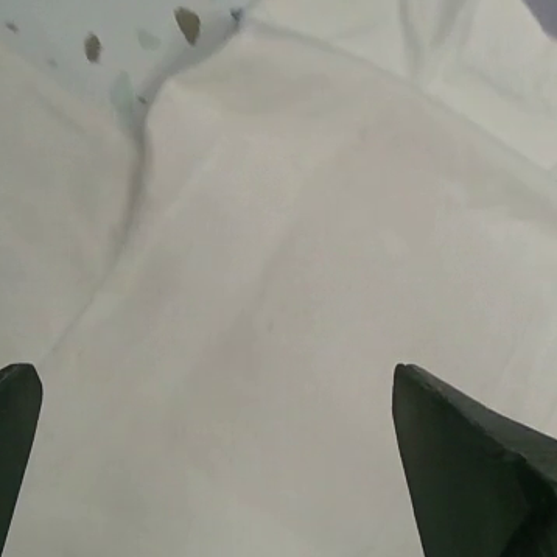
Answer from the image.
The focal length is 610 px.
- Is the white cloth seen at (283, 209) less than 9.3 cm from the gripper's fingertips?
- No.
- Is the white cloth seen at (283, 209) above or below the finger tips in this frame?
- Above.
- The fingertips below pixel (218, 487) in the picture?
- No.
